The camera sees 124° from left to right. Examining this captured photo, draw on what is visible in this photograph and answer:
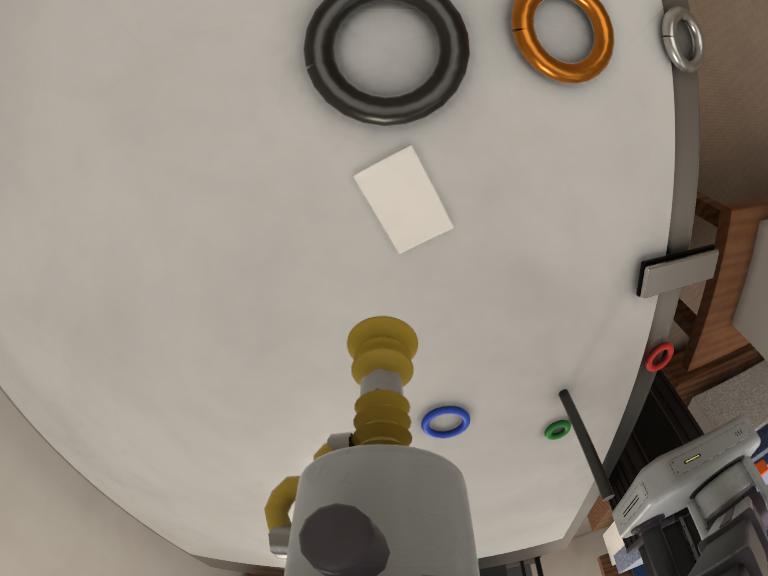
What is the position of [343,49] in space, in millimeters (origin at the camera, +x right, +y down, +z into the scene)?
(-34, -199, 250)

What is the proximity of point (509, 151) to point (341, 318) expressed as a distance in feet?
0.805

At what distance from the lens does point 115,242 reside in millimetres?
337

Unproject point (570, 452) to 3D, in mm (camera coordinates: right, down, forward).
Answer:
(350, 309, 554)

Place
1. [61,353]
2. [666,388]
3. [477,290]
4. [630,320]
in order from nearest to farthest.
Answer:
[477,290] → [630,320] → [61,353] → [666,388]

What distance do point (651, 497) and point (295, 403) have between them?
0.697 metres

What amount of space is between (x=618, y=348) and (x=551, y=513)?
1.930 ft

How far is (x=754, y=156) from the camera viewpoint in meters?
0.896

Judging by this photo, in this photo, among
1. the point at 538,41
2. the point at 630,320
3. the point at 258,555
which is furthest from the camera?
the point at 258,555

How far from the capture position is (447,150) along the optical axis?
11.67 inches

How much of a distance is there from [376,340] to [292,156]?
0.244 meters

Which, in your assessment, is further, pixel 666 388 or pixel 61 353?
pixel 666 388

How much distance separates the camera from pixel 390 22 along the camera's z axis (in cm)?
23.8

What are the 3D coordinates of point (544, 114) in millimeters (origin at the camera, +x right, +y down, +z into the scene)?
(146, -158, 275)

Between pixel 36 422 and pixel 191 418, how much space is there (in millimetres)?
664

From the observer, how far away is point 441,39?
0.755ft

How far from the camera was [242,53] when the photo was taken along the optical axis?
0.247m

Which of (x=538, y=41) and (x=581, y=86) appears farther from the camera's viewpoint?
(x=581, y=86)

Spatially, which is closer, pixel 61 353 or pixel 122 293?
pixel 122 293

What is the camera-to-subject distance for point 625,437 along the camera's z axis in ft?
1.840

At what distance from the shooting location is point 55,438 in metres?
0.617

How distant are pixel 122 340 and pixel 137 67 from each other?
366 mm

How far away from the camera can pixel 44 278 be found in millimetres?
360
